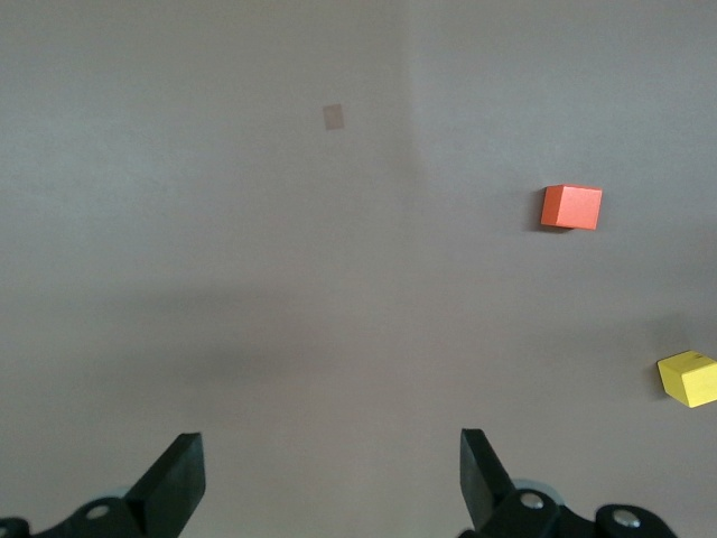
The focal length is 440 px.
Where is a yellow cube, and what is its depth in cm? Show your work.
Position in the image: (688, 378)
Edges: (686, 351), (686, 405)
Apparent span = 405 - 351 = 54 px
Real span ≈ 7.2 cm
Depth = focal length × real span / apparent span = 440 × 7.2 / 54 = 58.7 cm
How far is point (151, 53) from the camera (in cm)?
53.0
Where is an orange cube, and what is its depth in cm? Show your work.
Position in the image: (571, 207)
Edges: (569, 228), (573, 185)
Apparent span = √((573 - 569)² + (228 - 185)²) = 43 px
Real span ≈ 5.0 cm
Depth = focal length × real span / apparent span = 440 × 5.0 / 43 = 51.2 cm
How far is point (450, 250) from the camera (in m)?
0.568
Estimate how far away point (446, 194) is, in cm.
55.7
